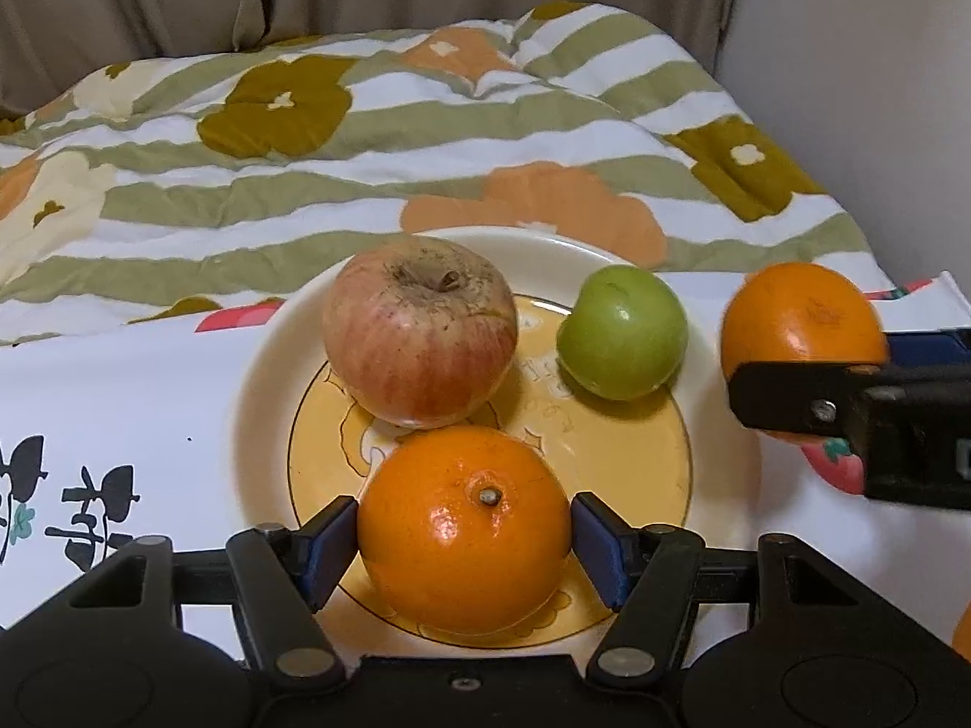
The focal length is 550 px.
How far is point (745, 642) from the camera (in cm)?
6.0
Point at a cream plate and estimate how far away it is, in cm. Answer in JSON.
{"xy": [270, 387], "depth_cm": 20.9}
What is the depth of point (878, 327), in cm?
12.9
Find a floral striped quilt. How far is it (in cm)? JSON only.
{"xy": [400, 167], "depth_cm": 63.9}
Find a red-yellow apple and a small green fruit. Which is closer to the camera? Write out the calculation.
Red-yellow apple: pixel (418, 329), depth ≈ 17.1 cm
Small green fruit: pixel (623, 331), depth ≈ 19.7 cm
Compare the depths: 17.1 < 19.7
Closer to the camera: red-yellow apple
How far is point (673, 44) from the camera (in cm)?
78.3
